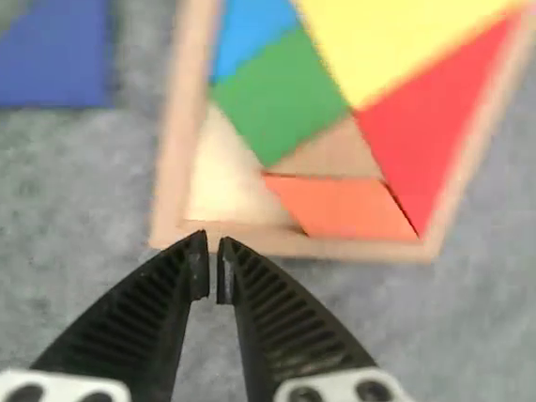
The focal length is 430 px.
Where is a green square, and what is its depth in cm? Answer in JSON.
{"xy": [280, 100], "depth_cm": 15.0}
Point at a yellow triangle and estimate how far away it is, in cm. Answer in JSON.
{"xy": [382, 15], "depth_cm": 14.5}
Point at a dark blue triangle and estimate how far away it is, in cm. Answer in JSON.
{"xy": [51, 62], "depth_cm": 13.6}
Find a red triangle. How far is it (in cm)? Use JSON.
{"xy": [414, 126], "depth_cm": 16.7}
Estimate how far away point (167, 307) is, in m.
0.10
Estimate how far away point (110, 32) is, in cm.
13.7
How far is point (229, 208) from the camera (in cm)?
16.9
